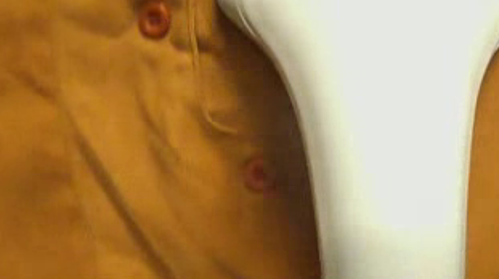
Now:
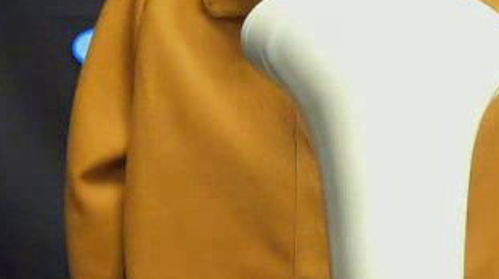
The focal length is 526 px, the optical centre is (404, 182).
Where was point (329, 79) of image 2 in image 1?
moved
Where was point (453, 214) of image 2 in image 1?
moved
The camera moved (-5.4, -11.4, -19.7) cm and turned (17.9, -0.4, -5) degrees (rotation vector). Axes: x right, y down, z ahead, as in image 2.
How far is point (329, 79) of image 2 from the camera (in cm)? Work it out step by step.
In image 1: it moved, so can't triangulate
Depth by eye ≈ 13.0 cm
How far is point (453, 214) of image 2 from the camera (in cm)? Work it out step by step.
In image 1: it moved, so can't triangulate
Depth by eye ≈ 13.0 cm
